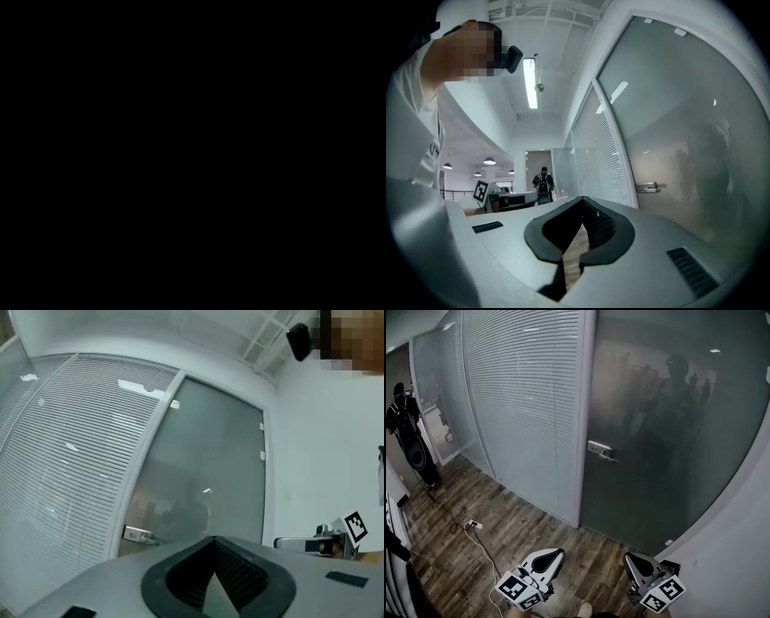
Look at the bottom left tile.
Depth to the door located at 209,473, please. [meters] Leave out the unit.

0.768

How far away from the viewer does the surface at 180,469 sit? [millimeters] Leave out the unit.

741

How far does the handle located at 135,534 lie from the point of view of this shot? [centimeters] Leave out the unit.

56.7

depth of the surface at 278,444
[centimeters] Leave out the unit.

95.4

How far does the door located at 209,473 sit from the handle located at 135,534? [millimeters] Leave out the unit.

531

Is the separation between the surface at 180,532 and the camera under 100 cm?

Yes.

